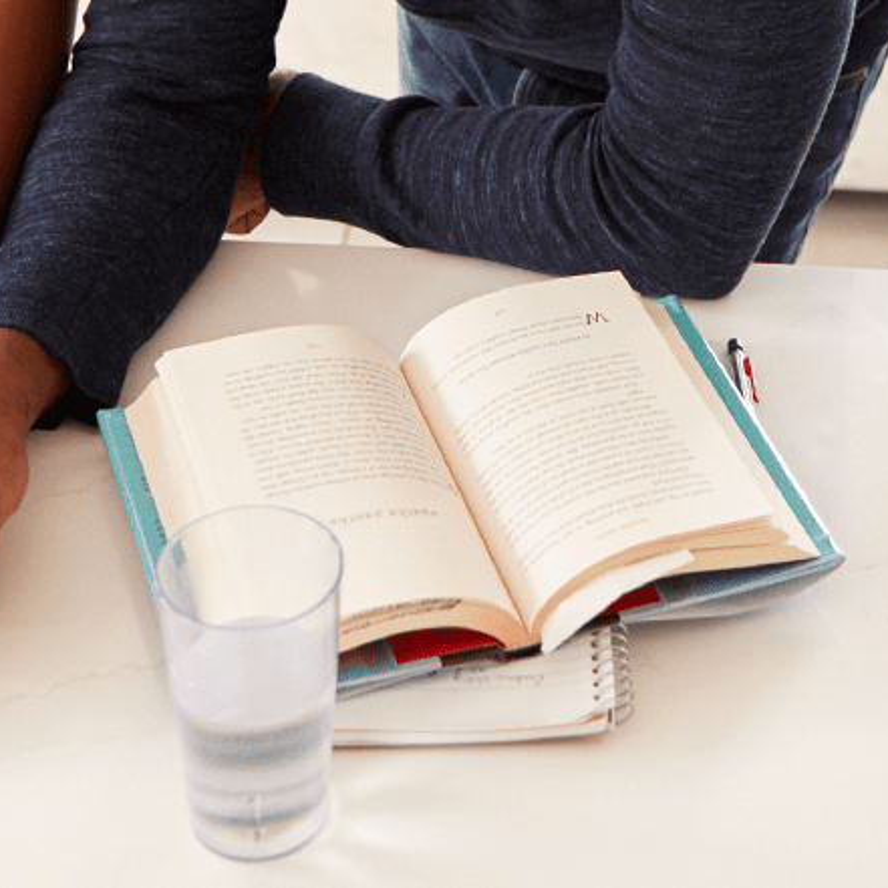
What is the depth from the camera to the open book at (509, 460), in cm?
75.8
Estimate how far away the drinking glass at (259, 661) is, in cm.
60.3
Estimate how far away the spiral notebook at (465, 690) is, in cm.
68.0
